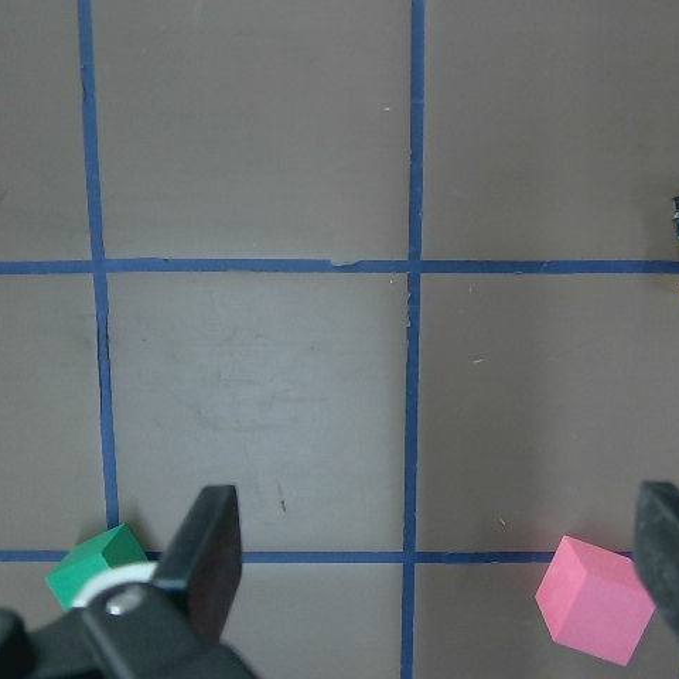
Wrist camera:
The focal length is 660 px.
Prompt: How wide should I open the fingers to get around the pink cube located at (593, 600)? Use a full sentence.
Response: For the pink cube located at (593, 600), the width is 8.2 cm.

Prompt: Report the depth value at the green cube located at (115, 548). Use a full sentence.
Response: Relative to the camera, the green cube located at (115, 548) sits at a depth of 50.1 cm.

